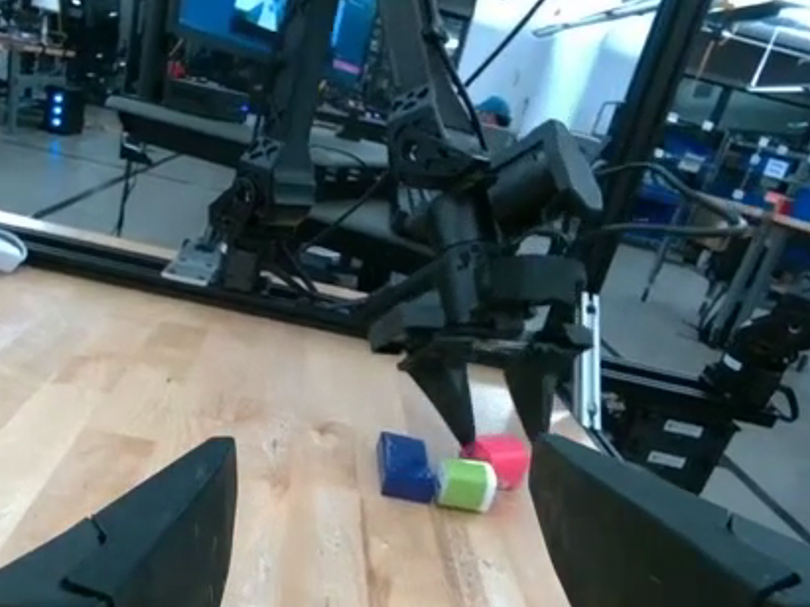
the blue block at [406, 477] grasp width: 3.7 cm
